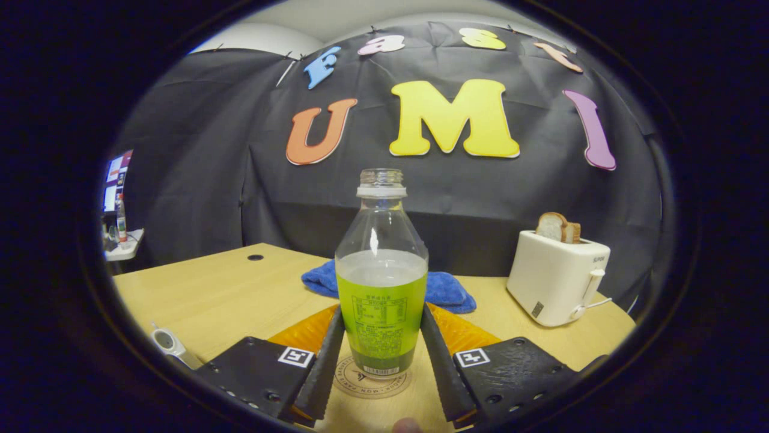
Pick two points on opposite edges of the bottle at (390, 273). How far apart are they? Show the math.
Real size ≈ 5.5 cm
Edge pixels: (336, 273), (426, 273)
Size in pixels = 426 - 336 = 90 px
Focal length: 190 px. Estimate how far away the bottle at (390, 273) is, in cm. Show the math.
Depth = focal length * real size / size in pixels = 190 * 5.5 / 90 = 11.6 cm
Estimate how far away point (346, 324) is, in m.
0.116
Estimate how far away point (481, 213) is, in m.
0.431
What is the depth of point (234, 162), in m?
0.724
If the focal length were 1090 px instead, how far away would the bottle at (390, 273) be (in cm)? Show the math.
Depth = focal length * real size / size in pixels = 1090 * 5.5 / 90 = 66.6 cm
